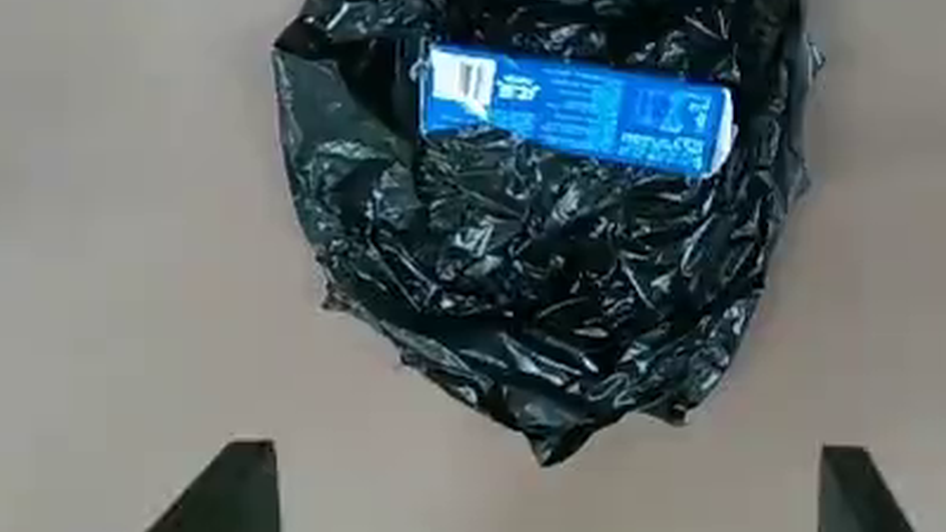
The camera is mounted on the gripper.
(1) Estimate the distance from the camera to the blue pack.
Solution: ~536 mm
(2) Determine whether the gripper is lined up with the blue pack to a tolerance of 20 mm.
Solution: no
